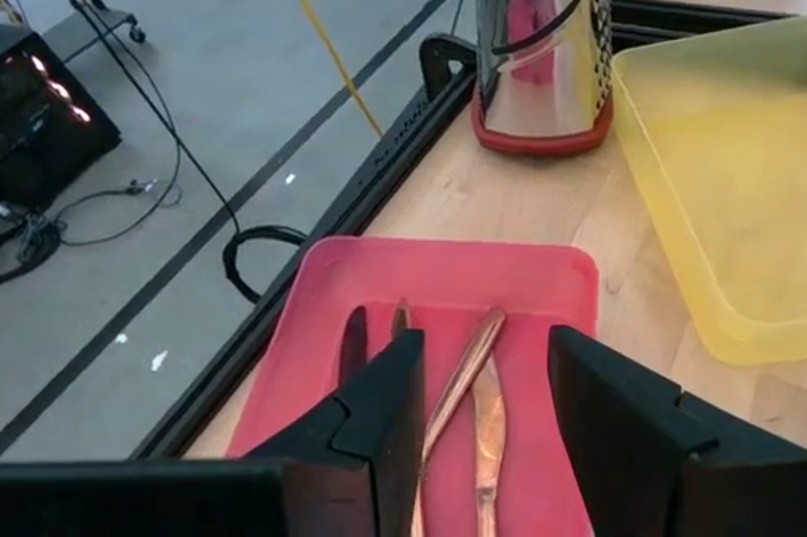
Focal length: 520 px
Which way should the end effector shift to line up with the copper knife at column 488, row 402, left or right? Answer: Right.
Which way should the end effector shift to line up with the yellow bin at column 779, row 112, left or right? Answer: Right.
Along the direction of approach, how far does the copper knife at column 488, row 402 lie ahead of the tips? (Unit: cm) Answer: About 18 centimetres.
how far till the fingertips are even with the yellow bin at column 779, row 112
(Unit: cm) Answer: About 35 centimetres.
